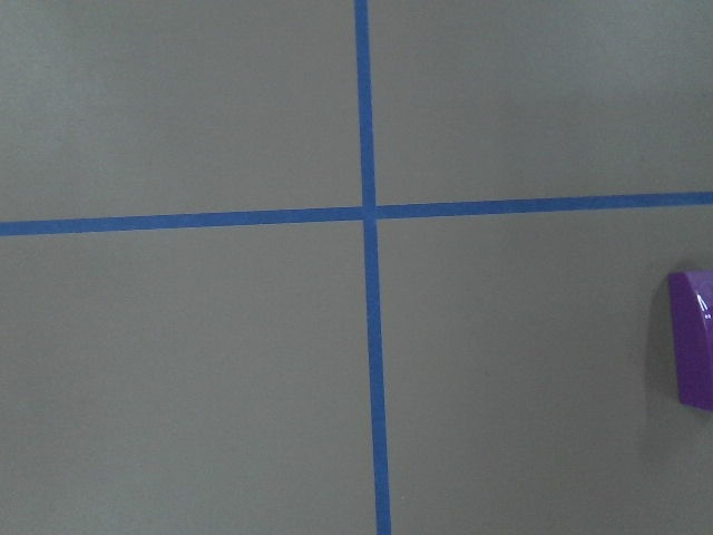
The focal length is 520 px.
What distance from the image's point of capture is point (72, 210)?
0.37m

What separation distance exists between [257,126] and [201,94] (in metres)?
0.05

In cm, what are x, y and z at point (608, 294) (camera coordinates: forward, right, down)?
(37.3, 18.1, 1.7)

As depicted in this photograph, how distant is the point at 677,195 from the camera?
381 millimetres

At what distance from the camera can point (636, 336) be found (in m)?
0.37

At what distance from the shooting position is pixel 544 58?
15.28 inches

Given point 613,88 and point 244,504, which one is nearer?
point 244,504

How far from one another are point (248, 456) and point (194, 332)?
3.68 inches

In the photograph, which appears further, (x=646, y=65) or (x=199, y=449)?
(x=646, y=65)

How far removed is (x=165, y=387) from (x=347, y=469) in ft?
0.45

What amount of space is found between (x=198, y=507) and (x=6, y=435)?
0.14 m

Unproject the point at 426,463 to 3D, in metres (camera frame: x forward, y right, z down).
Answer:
(0.359, 0.048, 0.133)

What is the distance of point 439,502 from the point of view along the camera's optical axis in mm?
357

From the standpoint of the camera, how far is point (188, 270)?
36.7 cm

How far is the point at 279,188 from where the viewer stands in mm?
374

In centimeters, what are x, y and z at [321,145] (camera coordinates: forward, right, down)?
(37.7, -2.6, -9.1)

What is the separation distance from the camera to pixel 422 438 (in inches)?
14.20

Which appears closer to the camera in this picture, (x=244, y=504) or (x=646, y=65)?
(x=244, y=504)

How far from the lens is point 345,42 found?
38.5cm

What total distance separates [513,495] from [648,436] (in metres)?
0.10

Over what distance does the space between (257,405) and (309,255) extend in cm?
11.0
